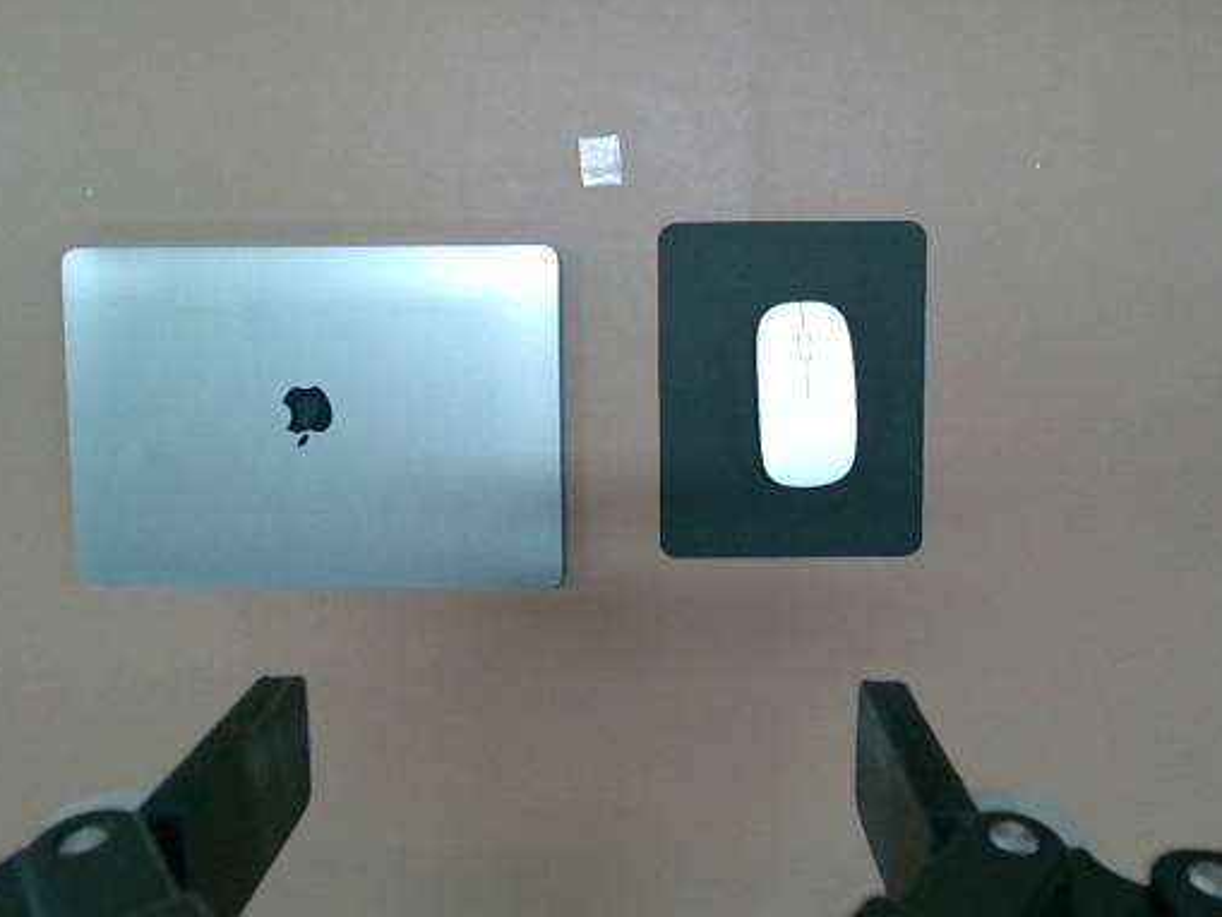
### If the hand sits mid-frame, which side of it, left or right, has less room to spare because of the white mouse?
right

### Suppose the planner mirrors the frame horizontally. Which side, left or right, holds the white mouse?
left

